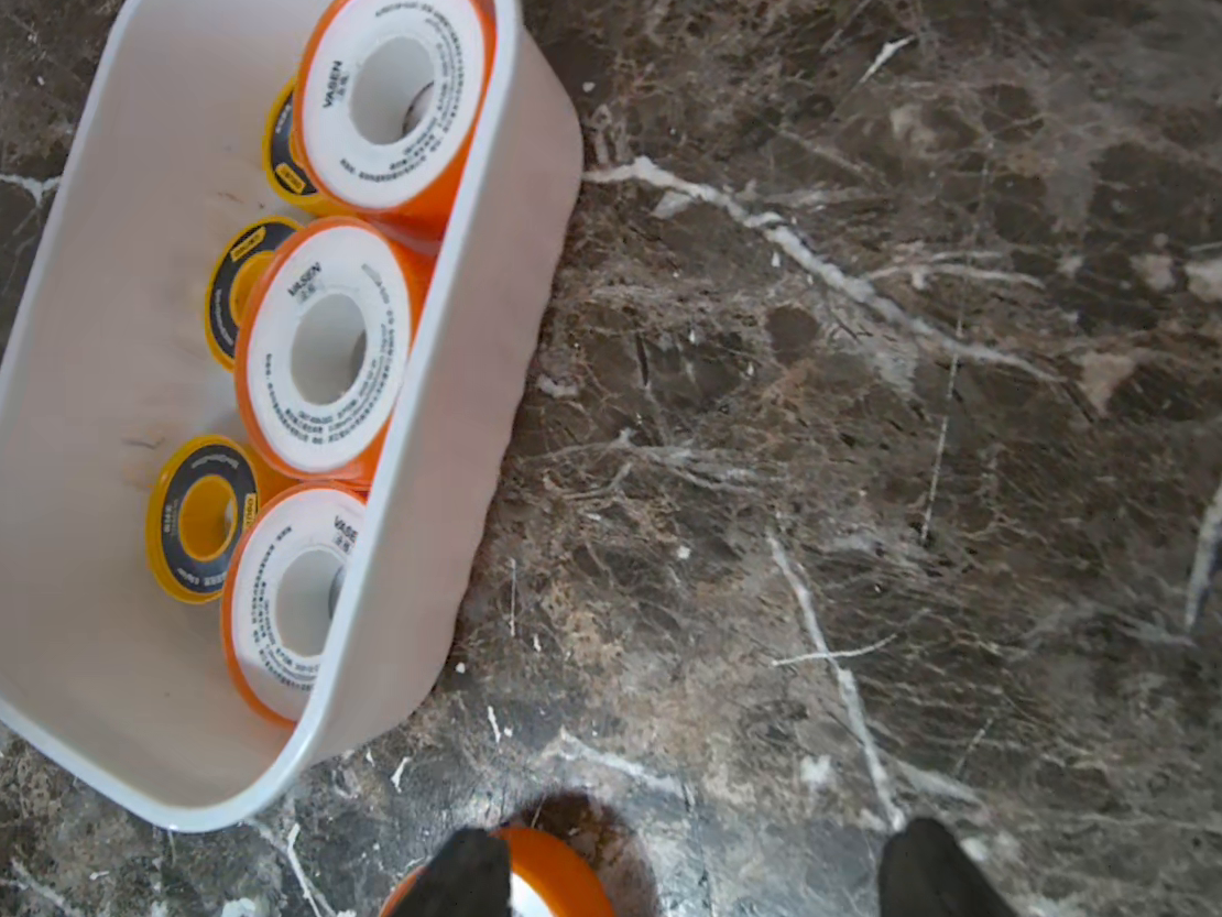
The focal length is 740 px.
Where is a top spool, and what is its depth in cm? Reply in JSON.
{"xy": [401, 46], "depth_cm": 22.2}
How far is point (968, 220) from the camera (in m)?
0.213
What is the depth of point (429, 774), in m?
0.243
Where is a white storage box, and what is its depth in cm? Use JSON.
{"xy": [93, 661], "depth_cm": 24.5}
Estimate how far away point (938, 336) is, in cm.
21.1
